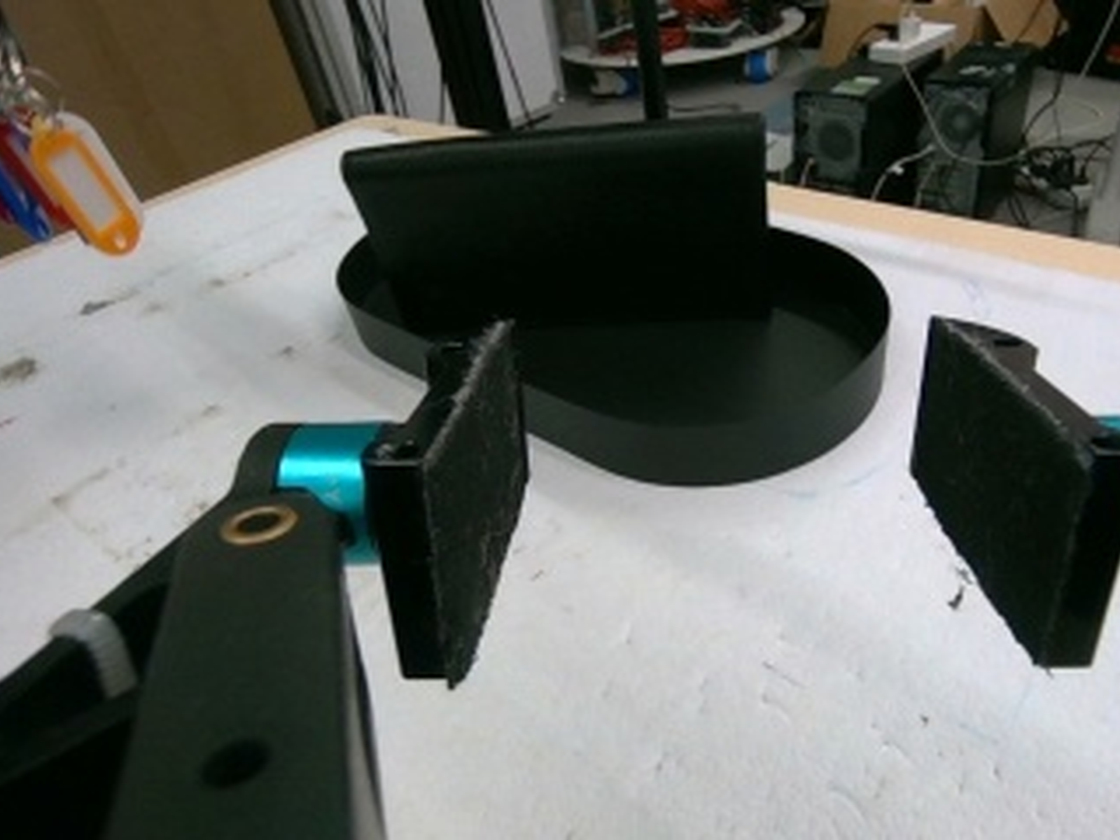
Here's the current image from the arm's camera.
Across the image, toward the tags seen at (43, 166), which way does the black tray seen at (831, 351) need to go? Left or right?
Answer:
Left
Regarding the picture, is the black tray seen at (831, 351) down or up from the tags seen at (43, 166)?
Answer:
Down
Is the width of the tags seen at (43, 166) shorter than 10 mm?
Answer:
No
